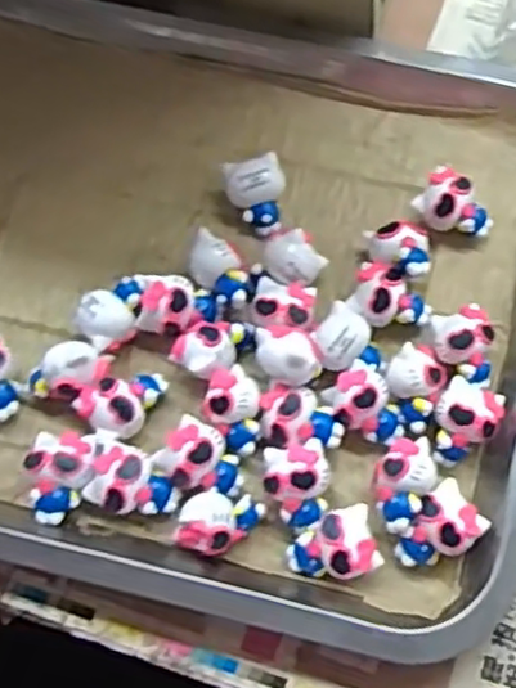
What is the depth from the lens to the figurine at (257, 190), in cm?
37.6
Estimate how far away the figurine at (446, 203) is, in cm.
37.4
